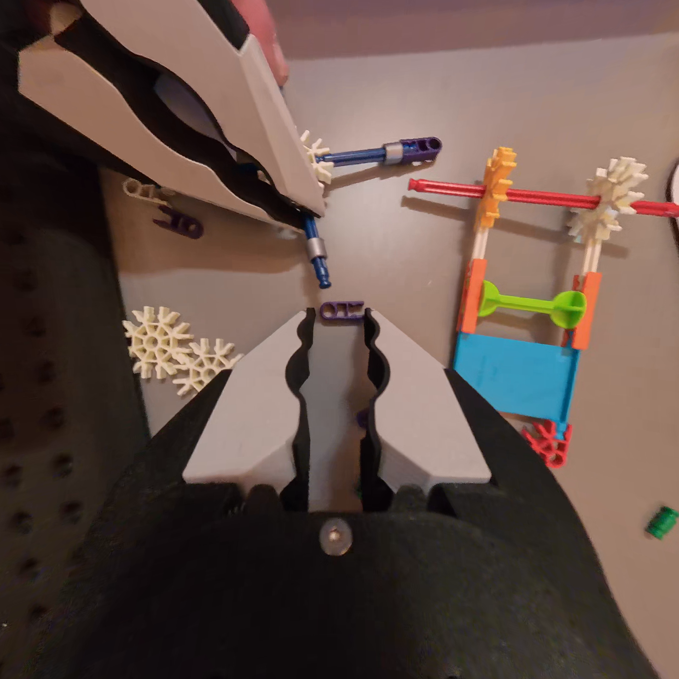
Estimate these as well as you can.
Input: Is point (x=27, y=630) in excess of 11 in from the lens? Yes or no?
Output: no
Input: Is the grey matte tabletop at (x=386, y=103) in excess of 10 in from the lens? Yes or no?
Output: no
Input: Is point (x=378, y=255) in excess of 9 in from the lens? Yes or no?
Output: no
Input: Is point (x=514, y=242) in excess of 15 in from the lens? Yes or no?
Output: no
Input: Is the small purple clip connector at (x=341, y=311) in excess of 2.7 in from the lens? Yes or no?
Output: yes
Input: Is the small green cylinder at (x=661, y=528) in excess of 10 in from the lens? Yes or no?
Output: no
